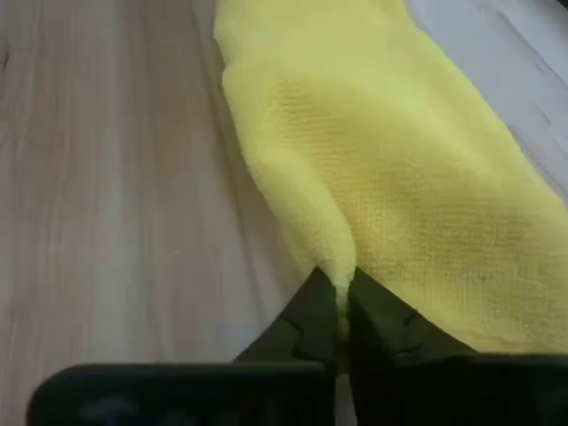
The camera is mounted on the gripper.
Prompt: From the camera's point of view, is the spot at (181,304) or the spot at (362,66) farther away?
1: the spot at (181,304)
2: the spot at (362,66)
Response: 2

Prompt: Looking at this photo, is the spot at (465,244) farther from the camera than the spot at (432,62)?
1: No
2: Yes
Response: 1

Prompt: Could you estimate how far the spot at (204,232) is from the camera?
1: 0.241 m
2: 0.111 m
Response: 2

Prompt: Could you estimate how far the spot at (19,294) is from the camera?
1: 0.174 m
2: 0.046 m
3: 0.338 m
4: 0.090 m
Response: 4

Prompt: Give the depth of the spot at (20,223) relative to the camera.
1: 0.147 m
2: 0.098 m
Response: 2

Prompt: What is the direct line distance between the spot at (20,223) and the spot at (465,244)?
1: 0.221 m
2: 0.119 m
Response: 2

